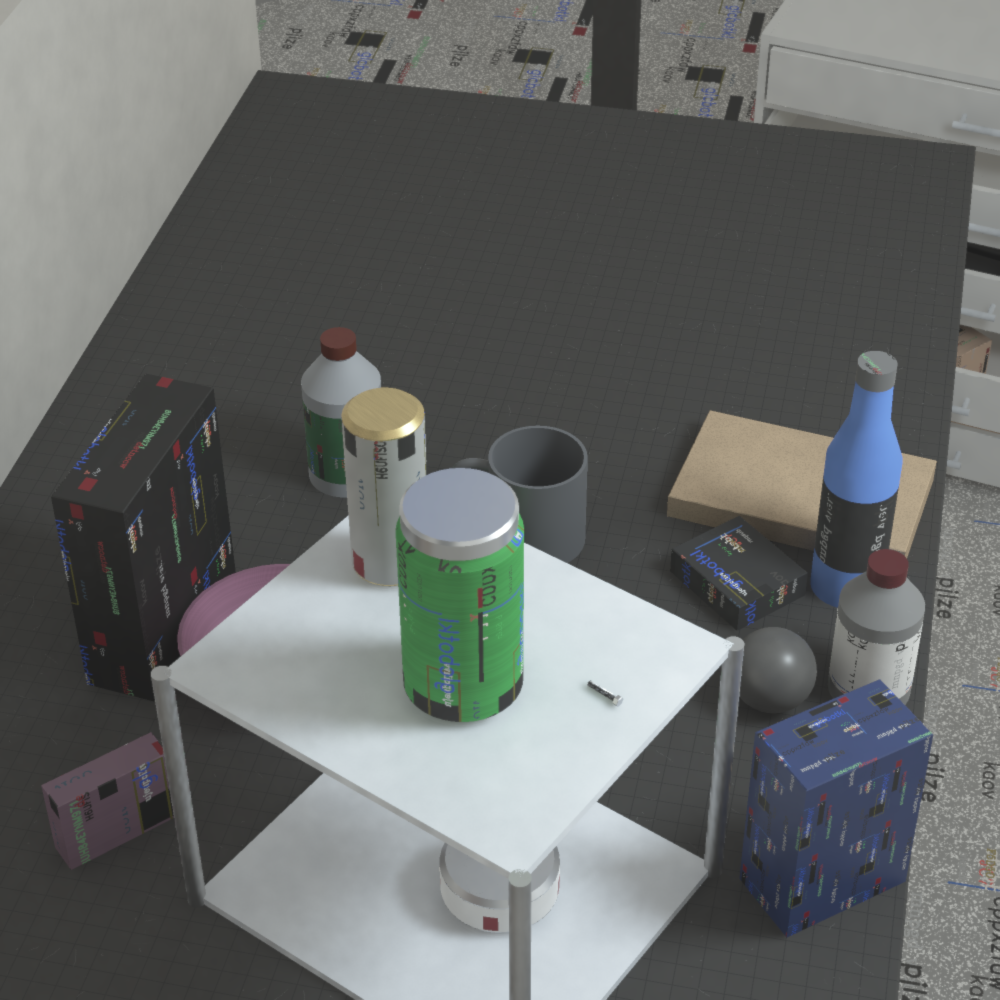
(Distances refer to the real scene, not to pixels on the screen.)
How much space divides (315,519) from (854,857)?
0.589m

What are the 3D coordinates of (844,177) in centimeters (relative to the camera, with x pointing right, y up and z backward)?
(36.6, 34.3, -222.1)

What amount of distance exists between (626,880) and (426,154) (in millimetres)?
1013

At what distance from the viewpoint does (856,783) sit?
1392 mm

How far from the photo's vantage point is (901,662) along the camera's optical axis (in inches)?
62.77

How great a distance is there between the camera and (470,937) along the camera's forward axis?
1.462 m

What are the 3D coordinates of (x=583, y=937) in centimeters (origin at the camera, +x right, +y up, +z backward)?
(5.8, -30.6, -146.2)

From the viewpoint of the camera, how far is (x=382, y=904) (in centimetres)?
148.4

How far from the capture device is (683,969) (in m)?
1.449

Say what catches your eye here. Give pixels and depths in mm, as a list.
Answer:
- bottle [327, 404]: 1765 mm
- box [108, 801]: 1501 mm

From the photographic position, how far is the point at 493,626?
1.257m

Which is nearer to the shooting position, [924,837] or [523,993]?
[523,993]

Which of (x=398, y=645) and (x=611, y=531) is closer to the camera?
(x=398, y=645)

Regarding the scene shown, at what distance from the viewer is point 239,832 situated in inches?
60.80

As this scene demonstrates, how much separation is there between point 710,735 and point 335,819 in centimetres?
29.8

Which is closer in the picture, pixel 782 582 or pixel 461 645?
pixel 461 645

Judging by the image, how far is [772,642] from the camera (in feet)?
5.241

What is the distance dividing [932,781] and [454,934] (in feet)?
4.692
